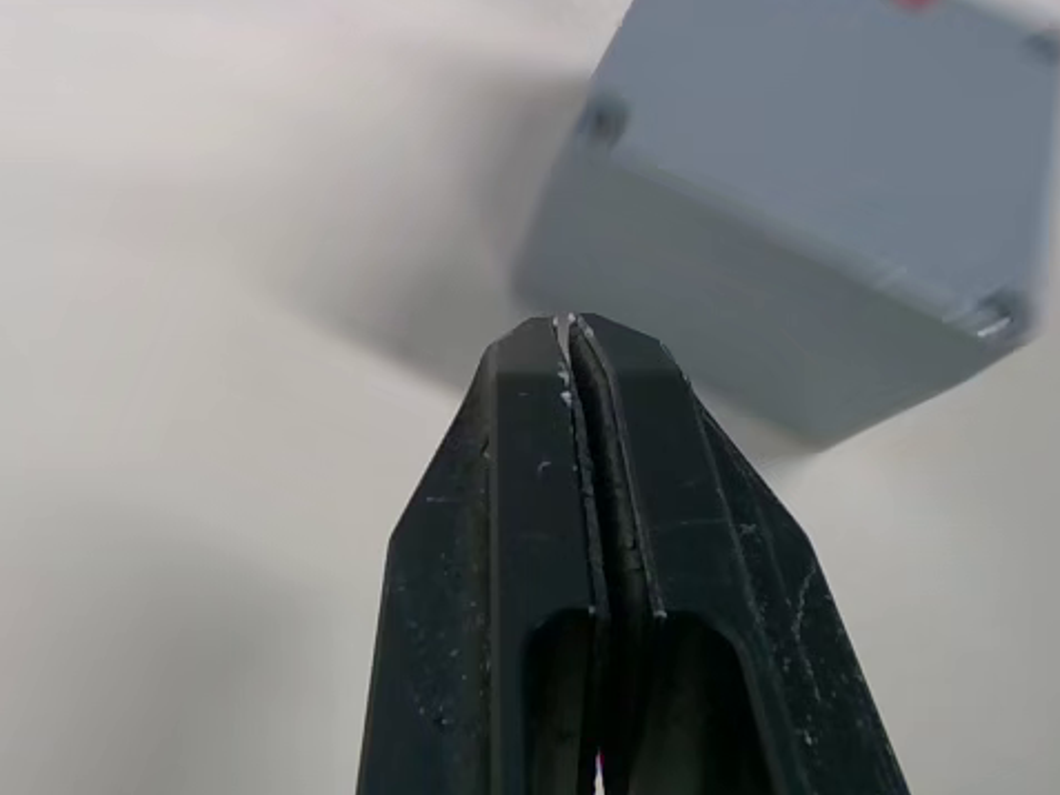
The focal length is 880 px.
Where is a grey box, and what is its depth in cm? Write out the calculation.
Position in the image: (798, 185)
Endpoints: (594, 76), (1039, 284)
Apparent size = sqrt((1039 - 594)^2 + (284 - 76)^2) = 491 px
Actual size ≈ 7.6 cm
Depth = focal length * actual size / apparent size = 880 * 7.6 / 491 = 13.6 cm
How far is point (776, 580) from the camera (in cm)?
6.0
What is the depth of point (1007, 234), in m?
0.136
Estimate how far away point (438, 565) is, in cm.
6.1
